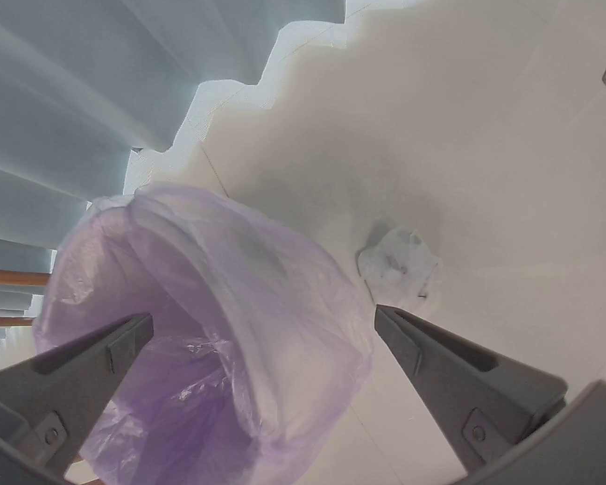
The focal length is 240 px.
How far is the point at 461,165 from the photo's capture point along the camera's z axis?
292mm

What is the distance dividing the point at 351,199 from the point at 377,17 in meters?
0.359

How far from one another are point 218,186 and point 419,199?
0.307 m

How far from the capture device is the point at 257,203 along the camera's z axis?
0.355m

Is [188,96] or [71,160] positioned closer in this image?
[71,160]

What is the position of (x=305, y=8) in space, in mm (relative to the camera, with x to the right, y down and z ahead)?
(21, -416, 312)

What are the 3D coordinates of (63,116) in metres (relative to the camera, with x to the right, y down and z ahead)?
(-0.386, -0.189, 0.235)

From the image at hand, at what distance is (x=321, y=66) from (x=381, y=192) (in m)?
0.241

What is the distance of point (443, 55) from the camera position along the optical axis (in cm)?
29.9

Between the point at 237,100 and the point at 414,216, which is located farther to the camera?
the point at 237,100

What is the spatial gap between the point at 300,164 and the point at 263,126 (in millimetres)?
99

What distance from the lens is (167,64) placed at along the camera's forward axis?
0.934ft

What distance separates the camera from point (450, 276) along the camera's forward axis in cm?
29.0

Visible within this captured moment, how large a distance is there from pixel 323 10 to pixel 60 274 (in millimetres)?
529

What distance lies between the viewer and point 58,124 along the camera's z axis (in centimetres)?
23.2

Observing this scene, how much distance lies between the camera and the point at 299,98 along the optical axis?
0.351m

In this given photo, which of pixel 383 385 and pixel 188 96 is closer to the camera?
pixel 383 385

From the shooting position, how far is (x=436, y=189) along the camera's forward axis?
0.300 meters

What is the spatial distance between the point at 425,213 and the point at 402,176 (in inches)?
2.28

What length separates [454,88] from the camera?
0.969ft

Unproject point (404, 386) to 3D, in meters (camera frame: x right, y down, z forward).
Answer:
(0.134, 0.188, 0.291)
